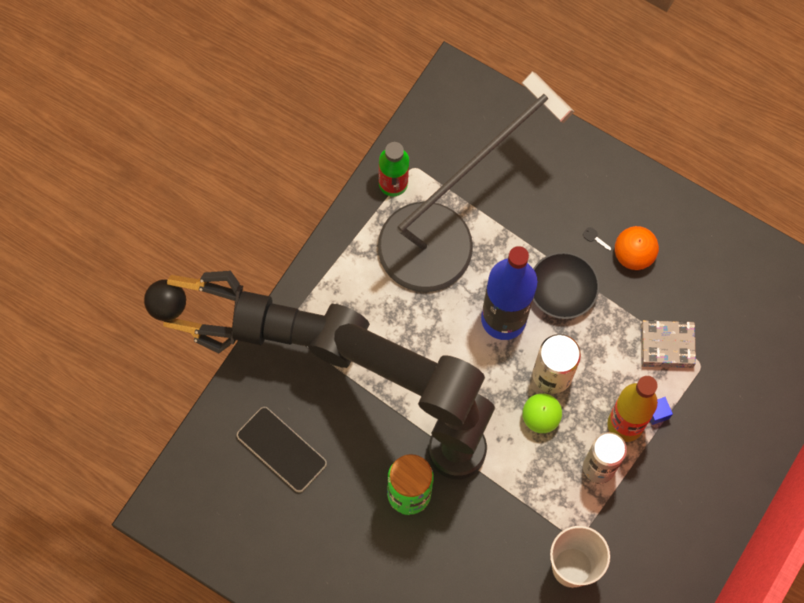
Estimate depth: the can at x=556, y=363. (Unit: metres) Reply in plain English.
2.66 meters, roughly.

From where this photo was taken, how far away is the key at x=593, y=236 in metres? Reply in plain English.
Close to 2.86 meters.

Quick one: depth of the bowl at x=565, y=285 in metres? Reply in plain English.
Roughly 2.83 meters from the viewpoint.

